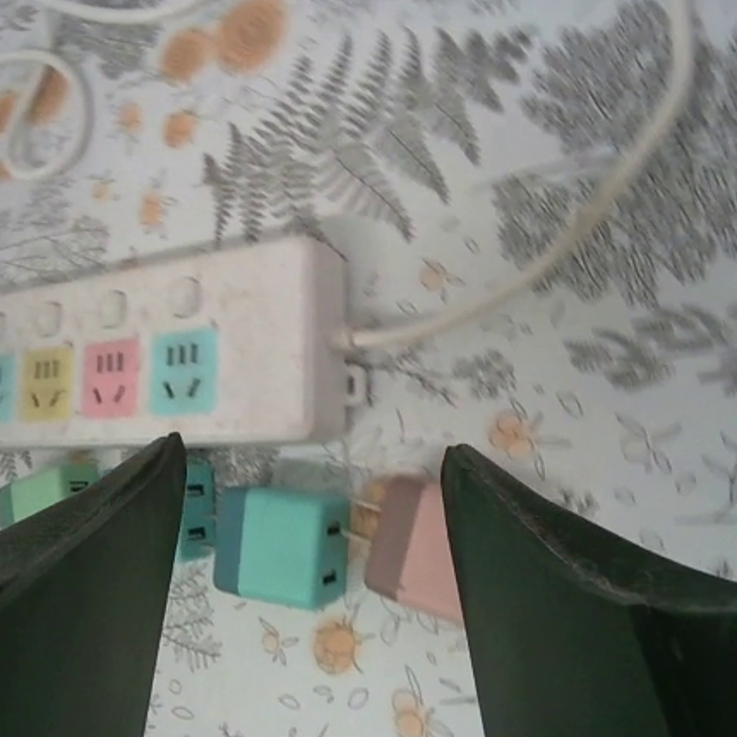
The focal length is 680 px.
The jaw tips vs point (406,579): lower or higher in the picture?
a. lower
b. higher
b
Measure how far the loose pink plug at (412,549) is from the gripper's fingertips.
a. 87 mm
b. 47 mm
a
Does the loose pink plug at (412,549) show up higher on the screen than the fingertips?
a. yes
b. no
b
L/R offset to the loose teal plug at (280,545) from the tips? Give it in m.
0.013 m to the left
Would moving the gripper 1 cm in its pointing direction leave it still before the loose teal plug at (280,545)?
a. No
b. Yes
b
